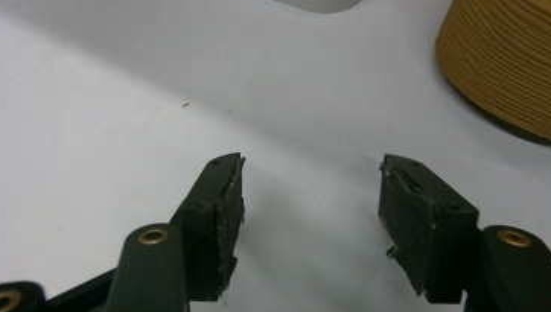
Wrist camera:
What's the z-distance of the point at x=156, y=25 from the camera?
16.5 cm
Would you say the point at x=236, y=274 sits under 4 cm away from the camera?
no
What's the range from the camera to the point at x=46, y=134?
13.6 cm
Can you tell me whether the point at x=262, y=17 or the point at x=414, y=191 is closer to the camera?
the point at x=414, y=191
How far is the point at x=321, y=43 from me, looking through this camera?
15.2 cm
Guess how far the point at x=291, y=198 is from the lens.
11.6 cm
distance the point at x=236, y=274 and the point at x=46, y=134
9.8 cm
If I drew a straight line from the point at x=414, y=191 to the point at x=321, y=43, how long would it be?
9.8 cm
